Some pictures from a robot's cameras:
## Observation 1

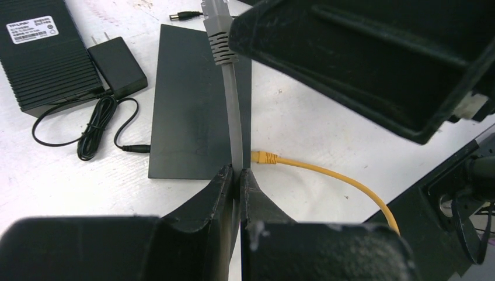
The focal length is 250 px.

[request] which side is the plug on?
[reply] left
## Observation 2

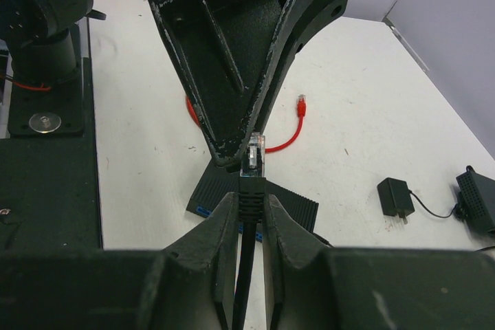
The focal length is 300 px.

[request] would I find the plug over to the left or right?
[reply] right
